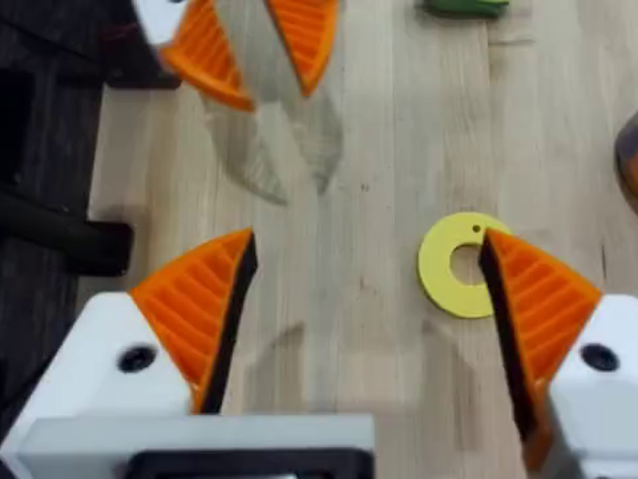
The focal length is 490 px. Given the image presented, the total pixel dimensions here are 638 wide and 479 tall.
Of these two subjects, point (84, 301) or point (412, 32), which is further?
point (412, 32)

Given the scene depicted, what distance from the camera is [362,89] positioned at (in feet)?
1.491

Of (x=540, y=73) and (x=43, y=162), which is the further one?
(x=43, y=162)

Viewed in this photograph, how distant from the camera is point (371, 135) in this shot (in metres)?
0.444

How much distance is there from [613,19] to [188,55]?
1.406 feet

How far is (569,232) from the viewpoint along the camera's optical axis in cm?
41.3

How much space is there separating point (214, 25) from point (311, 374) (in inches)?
10.52

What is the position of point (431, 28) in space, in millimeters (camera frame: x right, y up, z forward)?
(110, 206, 465)

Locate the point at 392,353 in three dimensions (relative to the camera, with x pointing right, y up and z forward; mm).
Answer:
(61, -94, 399)

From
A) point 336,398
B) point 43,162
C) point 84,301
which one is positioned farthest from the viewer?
point 43,162

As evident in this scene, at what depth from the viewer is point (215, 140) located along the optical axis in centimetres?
45.2

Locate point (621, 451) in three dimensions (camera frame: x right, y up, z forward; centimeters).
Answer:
(6.2, -4.3, 9.6)

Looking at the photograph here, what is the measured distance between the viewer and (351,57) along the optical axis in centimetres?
46.3

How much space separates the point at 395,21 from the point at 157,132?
0.251m

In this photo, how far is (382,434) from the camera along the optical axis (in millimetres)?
385

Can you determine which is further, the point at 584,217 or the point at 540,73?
the point at 540,73

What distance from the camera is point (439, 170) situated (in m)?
0.432

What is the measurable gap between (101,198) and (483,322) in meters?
0.350

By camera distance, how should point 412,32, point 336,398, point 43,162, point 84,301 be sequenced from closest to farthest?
point 336,398, point 84,301, point 412,32, point 43,162

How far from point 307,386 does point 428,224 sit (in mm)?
171

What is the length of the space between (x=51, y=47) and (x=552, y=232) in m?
1.473

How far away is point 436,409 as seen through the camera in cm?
38.7

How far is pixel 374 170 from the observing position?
43.6 centimetres
